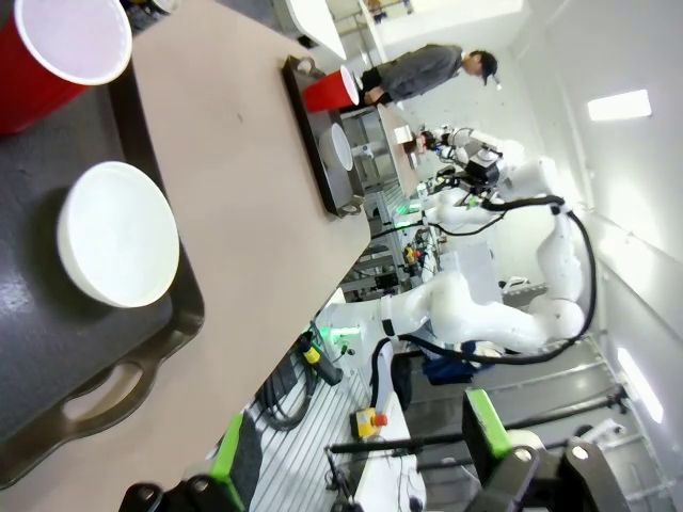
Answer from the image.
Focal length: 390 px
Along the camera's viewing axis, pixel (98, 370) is 27.9 cm out.
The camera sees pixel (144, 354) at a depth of 32.2 cm.
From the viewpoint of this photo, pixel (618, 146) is 274.0 cm away.
